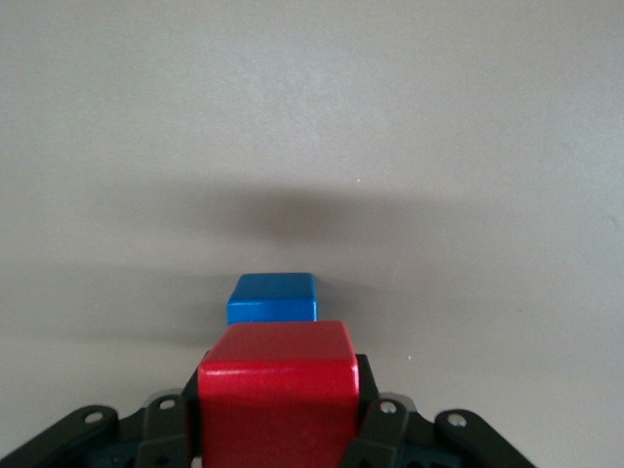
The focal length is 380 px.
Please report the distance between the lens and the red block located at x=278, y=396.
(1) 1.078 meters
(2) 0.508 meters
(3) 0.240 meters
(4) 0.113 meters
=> (4)
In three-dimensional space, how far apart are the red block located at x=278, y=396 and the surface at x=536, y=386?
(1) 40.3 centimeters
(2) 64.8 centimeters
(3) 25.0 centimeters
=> (3)
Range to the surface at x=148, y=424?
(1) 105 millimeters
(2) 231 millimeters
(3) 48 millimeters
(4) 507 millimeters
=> (1)
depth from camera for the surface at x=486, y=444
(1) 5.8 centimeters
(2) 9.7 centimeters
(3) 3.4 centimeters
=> (2)
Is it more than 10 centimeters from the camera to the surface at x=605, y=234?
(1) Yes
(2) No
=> (1)
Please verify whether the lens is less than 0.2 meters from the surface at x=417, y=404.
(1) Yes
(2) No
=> (2)
